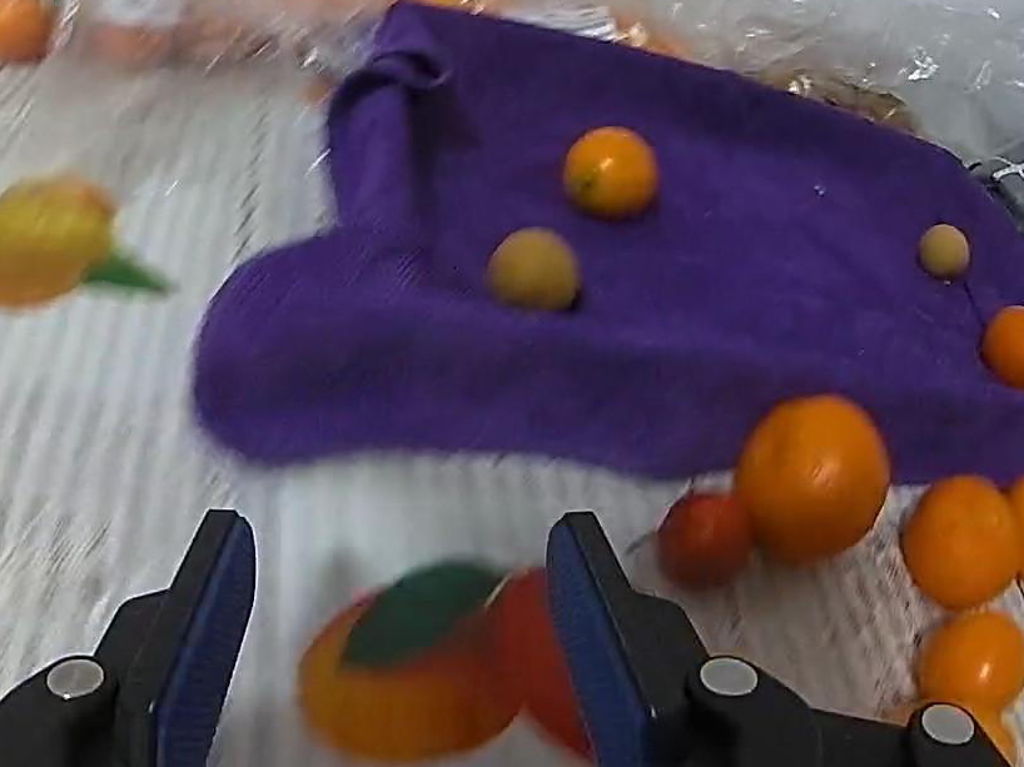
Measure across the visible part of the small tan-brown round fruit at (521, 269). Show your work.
Physical size ≈ 2.6 cm
Opposite edges: (487, 269), (577, 269)
Size in pixels = 577 - 487 = 90 px
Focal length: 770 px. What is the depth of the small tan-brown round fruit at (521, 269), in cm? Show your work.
Distance = focal length * physical size / size in pixels = 770 * 2.6 / 90 = 22.2 cm
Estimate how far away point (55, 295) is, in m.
0.205
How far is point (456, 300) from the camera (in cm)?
17.4
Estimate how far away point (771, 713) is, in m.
0.064
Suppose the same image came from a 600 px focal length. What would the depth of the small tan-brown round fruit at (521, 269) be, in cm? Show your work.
Distance = focal length * physical size / size in pixels = 600 * 2.6 / 90 = 17.3 cm
